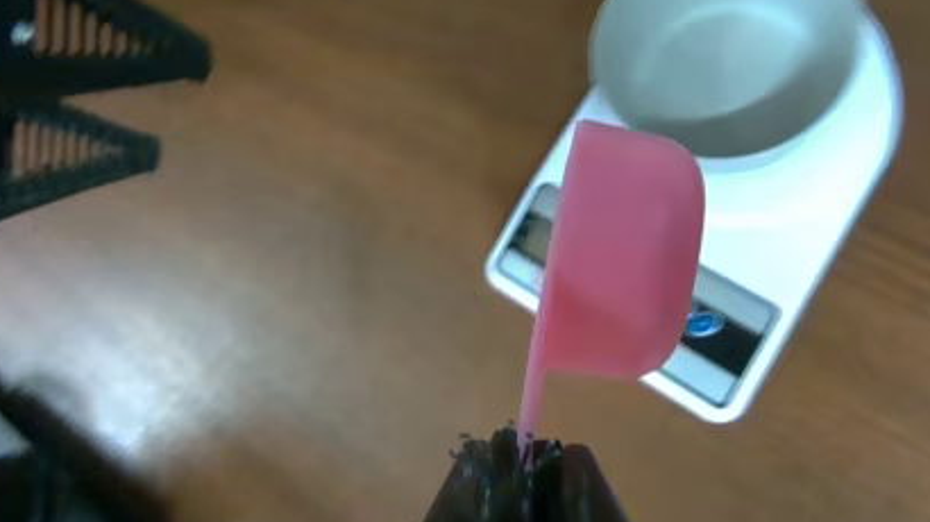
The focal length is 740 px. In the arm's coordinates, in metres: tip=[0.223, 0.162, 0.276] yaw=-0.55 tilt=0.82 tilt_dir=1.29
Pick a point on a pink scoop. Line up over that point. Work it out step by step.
Pink scoop: at (615, 307)
Spot straight below the gripper: (706, 487)
Gap right in the picture ≈ 0.008 m, ignoring height (the point only appears left of the landing spot because of the viewpoint)
Gap up in the picture ≈ 0.026 m
Picture right, in the arm's axes = (cos(yaw), sin(yaw)) = (cos(-0.55), sin(-0.55)) = (0.853, -0.523)
Picture up, in the arm's axes = (-sin(yaw), cos(yaw)) = (0.523, 0.853)
Move = gap right · picture right + gap up · picture up = 0.008 · (0.853, -0.523) + 0.026 · (0.523, 0.853) = (0.020, 0.018) m
Goal = tip + move = (0.223, 0.162) + (0.020, 0.018) = (0.243, 0.180) m
Length of the move = √(0.020² + 0.018²) = 0.027 m
Lined up to begin with (within 0.02 m)? 0.027 ≥ 0.02, so no
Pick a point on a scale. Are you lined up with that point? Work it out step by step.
Scale: at (790, 191)
Spot straight below the gripper: (706, 487)
Gap right in the picture ≈ 0.051 m
Gap up in the picture ≈ 0.132 m
Picture right, in the arm's axes = (cos(yaw), sin(yaw)) = (cos(-0.55), sin(-0.55)) = (0.853, -0.523)
Picture up, in the arm's axes = (-sin(yaw), cos(yaw)) = (0.523, 0.853)
Move = gap right · picture right + gap up · picture up = 0.051 · (0.853, -0.523) + 0.132 · (0.523, 0.853) = (0.113, 0.086) m
Goal = tip + move = (0.223, 0.162) + (0.113, 0.086) = (0.336, 0.248) m
Length of the move = √(0.113² + 0.086²) = 0.142 m
Lined up (within 0.02 m)? 0.142 ≥ 0.02, so no
